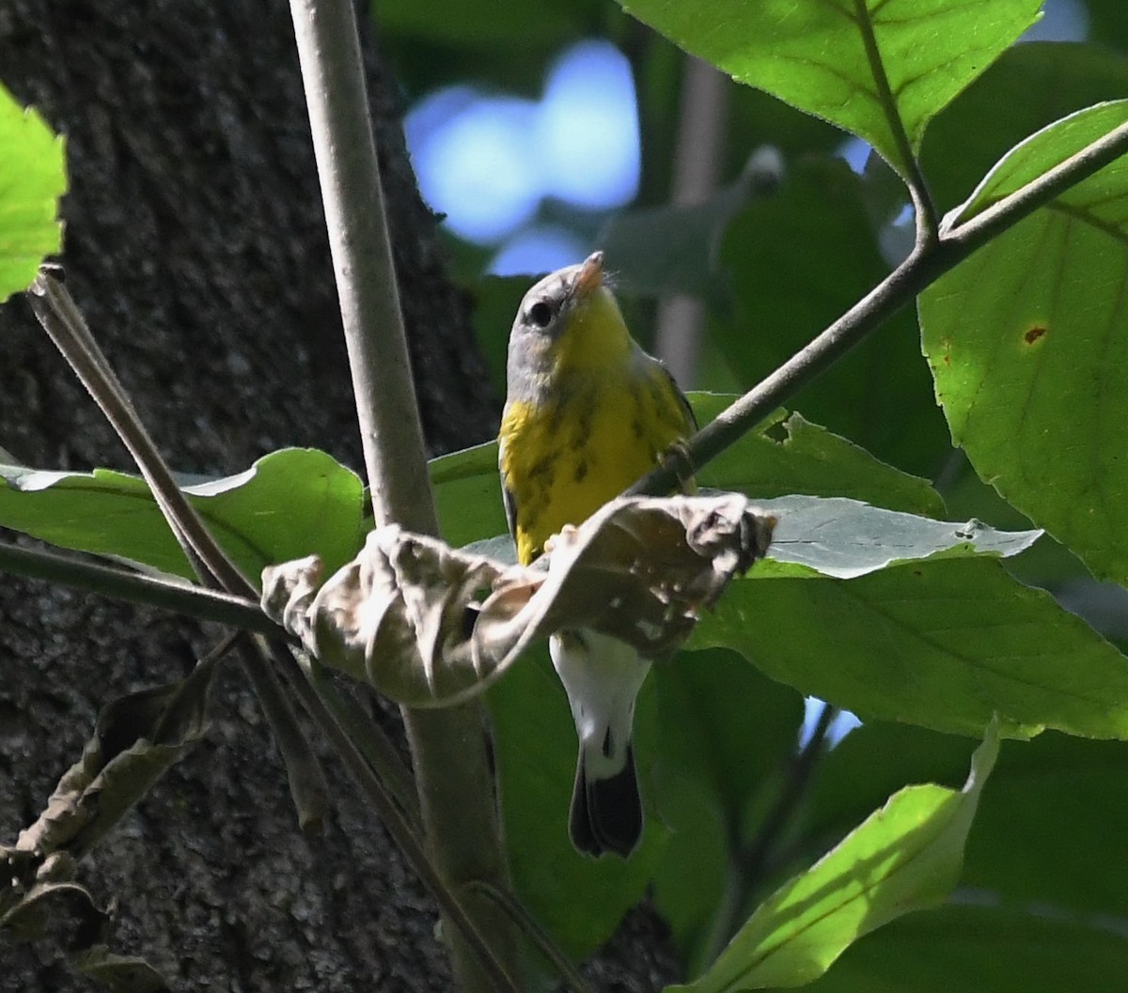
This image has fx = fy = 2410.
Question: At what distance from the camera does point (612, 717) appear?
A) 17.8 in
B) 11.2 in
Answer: A)

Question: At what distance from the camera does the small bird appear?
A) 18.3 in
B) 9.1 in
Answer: A)

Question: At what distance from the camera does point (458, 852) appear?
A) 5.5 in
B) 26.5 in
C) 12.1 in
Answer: C)

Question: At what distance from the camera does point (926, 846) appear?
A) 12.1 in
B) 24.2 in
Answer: A)

